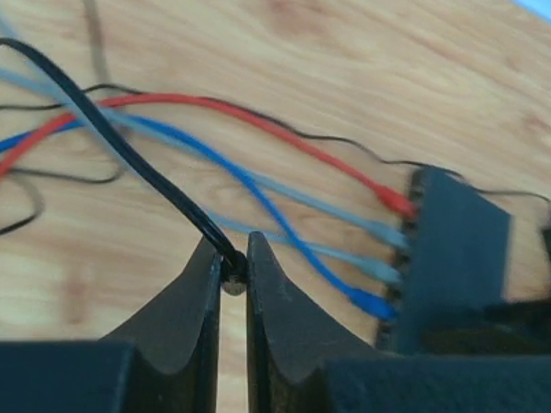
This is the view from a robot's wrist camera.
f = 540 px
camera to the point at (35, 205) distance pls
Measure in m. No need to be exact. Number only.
0.31
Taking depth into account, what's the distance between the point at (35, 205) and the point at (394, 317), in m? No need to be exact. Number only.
0.26
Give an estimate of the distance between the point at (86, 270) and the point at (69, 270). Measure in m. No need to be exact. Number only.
0.01
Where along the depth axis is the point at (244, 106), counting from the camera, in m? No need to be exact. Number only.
0.40
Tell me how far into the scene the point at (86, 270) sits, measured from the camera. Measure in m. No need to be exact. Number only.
0.32
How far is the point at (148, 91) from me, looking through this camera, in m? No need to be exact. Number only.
0.37
